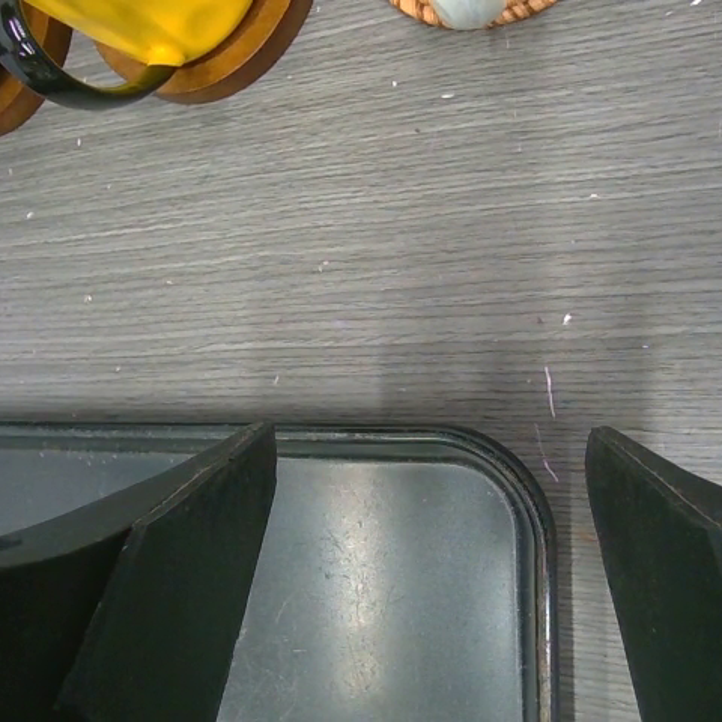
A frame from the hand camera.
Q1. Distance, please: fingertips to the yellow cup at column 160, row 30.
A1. The fingertips are 0.18 m from the yellow cup at column 160, row 30.

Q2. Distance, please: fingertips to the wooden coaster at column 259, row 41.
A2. The fingertips are 0.17 m from the wooden coaster at column 259, row 41.

